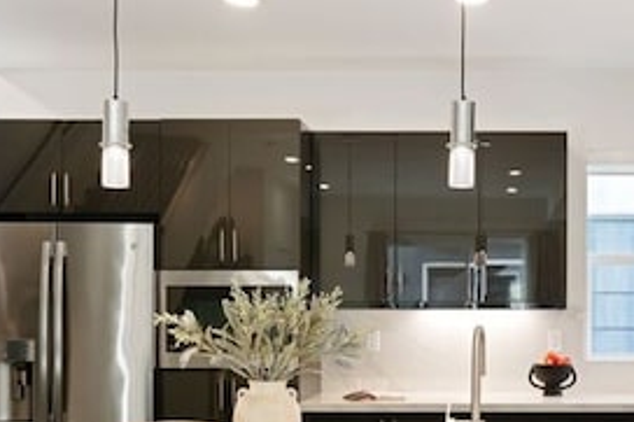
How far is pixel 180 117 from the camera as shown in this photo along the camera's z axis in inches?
208

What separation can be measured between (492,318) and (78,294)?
208cm

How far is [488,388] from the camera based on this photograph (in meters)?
4.90

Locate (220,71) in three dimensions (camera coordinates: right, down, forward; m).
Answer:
(-0.50, -0.74, 5.33)

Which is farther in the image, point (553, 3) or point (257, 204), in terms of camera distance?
point (257, 204)

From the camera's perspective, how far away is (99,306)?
180 inches

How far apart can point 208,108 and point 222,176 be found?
699mm

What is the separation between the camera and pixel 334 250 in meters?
4.84

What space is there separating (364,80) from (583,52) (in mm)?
1189

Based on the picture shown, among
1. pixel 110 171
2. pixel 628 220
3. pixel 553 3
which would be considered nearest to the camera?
pixel 110 171

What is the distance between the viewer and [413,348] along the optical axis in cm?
504

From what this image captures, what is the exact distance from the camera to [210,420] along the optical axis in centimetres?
447

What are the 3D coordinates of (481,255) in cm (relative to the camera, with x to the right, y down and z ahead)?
(82, 22, 467)

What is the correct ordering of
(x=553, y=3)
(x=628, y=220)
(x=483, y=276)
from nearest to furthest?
(x=553, y=3) < (x=483, y=276) < (x=628, y=220)

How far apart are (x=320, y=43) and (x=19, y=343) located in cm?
201

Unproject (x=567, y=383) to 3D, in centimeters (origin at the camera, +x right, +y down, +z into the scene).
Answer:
(127, 88, 464)

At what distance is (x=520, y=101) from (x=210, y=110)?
167 cm

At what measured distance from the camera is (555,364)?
465 centimetres

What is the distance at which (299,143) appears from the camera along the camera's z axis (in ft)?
15.5

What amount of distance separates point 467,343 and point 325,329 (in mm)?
2605

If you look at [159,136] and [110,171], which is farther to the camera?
[159,136]

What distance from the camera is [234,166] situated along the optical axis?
474 centimetres

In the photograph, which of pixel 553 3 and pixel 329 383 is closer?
pixel 553 3
